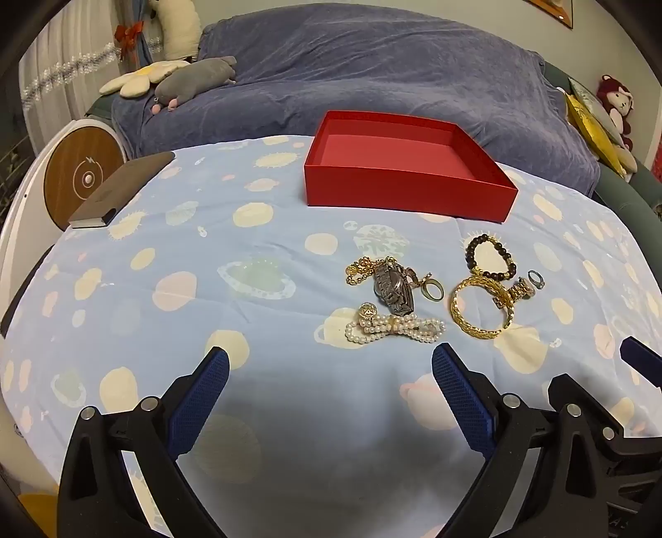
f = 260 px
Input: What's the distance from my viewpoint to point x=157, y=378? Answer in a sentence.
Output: Measured from the camera, point x=157, y=378 is 0.148 m away.
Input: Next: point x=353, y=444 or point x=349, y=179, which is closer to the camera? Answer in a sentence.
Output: Of point x=353, y=444 and point x=349, y=179, the lower depth value goes to point x=353, y=444.
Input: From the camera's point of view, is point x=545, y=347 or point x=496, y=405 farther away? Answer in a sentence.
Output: Of point x=496, y=405 and point x=545, y=347, the one farther from the camera is point x=545, y=347.
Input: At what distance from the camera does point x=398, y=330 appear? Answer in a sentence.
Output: The estimated depth of point x=398, y=330 from the camera is 0.170 m.
